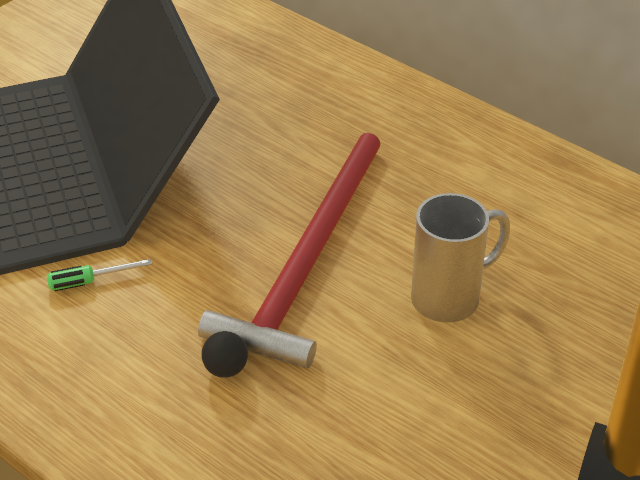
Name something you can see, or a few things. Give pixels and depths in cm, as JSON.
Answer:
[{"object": "laptop", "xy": [99, 136], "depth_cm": 137.4}, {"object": "hammer", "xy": [297, 271], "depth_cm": 122.5}]

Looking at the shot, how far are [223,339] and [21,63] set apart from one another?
566 millimetres

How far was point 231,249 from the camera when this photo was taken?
1.28 m

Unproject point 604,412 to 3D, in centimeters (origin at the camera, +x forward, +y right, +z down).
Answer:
(112.7, 25.7, 15.6)

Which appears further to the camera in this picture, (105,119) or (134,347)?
(105,119)

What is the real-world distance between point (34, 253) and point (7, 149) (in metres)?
0.17

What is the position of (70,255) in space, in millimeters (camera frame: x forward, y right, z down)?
(1268, -253, 16)

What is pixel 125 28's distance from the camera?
4.540ft

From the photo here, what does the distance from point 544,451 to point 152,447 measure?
1.129 ft

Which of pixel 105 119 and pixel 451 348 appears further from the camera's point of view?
pixel 105 119

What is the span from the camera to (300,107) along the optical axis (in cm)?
145.7

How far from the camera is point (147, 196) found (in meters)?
1.26

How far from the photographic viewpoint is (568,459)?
1089mm

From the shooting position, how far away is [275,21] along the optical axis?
158.9cm

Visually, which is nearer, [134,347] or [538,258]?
[134,347]

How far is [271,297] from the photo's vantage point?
47.16 inches

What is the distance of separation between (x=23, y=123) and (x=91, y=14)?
24.6 centimetres

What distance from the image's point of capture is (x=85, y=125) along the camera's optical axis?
55.51 inches
